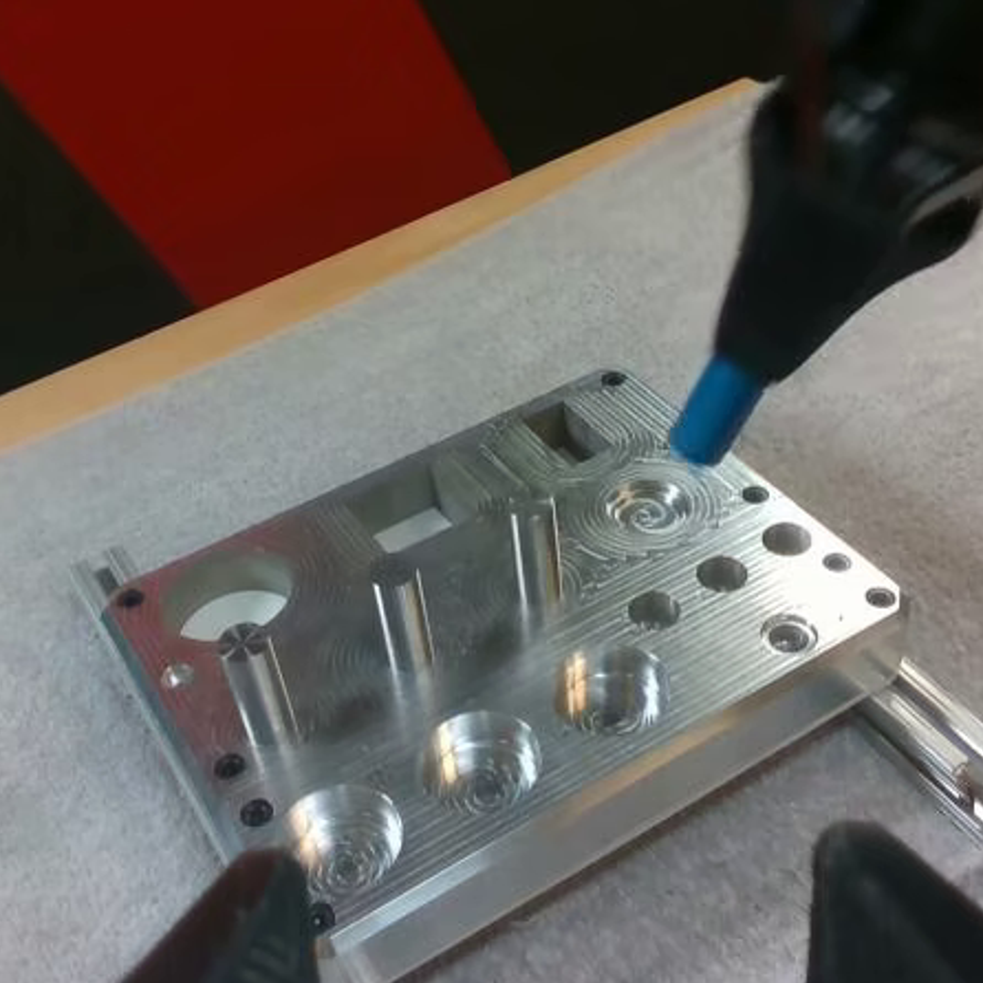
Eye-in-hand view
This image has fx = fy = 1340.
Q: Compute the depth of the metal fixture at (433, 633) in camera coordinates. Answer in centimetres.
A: 48.0 cm
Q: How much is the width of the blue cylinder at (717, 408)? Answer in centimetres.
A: 1.4 cm
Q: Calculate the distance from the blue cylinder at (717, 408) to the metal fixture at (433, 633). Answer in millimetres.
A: 186 mm
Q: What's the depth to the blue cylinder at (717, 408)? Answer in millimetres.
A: 324 mm
